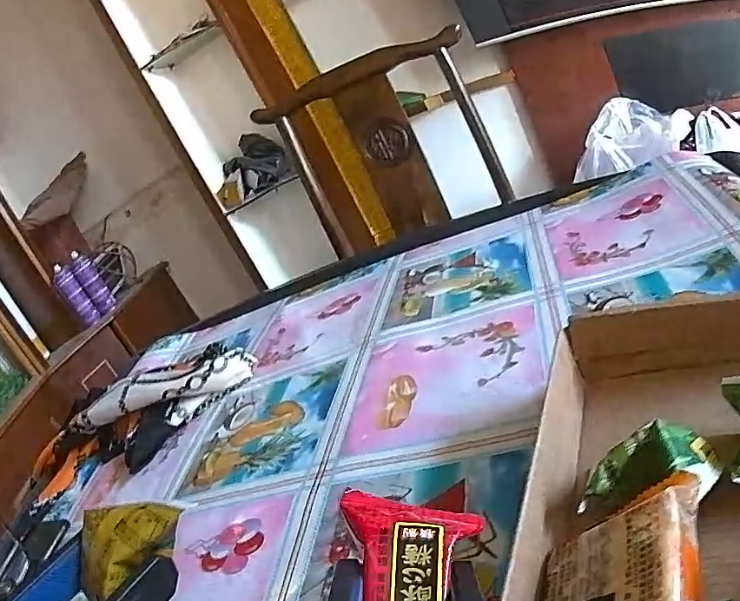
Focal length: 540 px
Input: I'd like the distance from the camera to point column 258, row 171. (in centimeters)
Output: 149.9
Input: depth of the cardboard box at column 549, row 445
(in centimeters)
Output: 20.5
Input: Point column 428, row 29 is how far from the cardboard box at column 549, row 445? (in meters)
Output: 1.471
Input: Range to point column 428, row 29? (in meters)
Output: 1.400
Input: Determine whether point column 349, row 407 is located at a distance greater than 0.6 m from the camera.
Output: No
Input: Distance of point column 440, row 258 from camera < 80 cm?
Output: Yes
